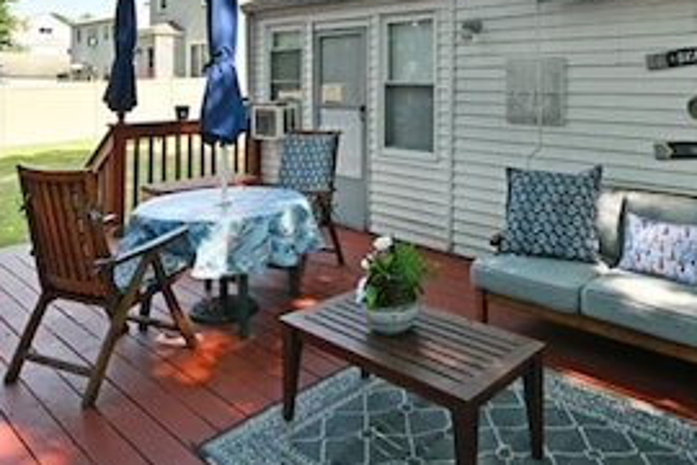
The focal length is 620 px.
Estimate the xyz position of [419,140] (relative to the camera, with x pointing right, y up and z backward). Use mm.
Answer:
(824, 1040, -6627)

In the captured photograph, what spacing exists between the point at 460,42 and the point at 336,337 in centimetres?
394

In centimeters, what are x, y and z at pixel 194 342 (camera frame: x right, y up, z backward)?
(-90, -63, -417)

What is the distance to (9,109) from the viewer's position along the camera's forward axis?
56.1 ft

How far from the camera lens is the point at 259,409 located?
3.51 metres

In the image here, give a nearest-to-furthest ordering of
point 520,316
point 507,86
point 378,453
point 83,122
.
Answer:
point 378,453 → point 520,316 → point 507,86 → point 83,122

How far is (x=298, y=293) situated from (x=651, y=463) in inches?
115

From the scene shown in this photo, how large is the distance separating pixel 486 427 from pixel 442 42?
4127 millimetres

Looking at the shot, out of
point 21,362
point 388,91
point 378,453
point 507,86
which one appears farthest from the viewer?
point 388,91

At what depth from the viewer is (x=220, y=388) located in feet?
12.4

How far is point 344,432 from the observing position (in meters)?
3.27

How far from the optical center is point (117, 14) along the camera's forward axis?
6077 mm

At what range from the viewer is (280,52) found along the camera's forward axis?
26.2 feet

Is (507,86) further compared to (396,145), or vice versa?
(396,145)

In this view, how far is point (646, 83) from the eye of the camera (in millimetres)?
4594

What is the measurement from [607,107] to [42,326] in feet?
15.0

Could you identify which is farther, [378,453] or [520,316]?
[520,316]

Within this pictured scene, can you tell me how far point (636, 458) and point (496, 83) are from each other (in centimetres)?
373

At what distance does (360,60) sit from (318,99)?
2.67 feet

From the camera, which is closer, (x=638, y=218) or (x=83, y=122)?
(x=638, y=218)

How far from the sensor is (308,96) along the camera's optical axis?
300 inches

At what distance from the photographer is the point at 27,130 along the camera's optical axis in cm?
1760

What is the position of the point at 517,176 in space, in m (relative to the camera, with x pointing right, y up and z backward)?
(1.31, 0.44, -4.54)
